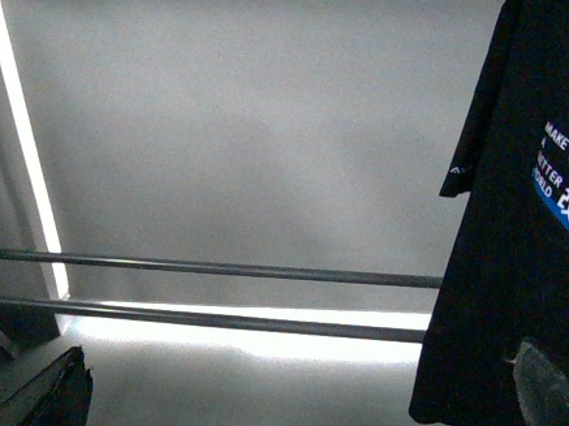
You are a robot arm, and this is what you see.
Prompt: What is the distance between point column 496, row 214 and point column 475, row 275, measured point to point in metres?
Response: 0.102 meters

Prompt: What distance separates point column 548, row 87 from the camera in metres?
Response: 0.626 meters

Prompt: Please tell me the depth of point column 475, row 275 as seen from the camera. Give it in metres.
Response: 0.775 meters

Prompt: the depth at point column 496, row 214 in metres?
Response: 0.727 meters

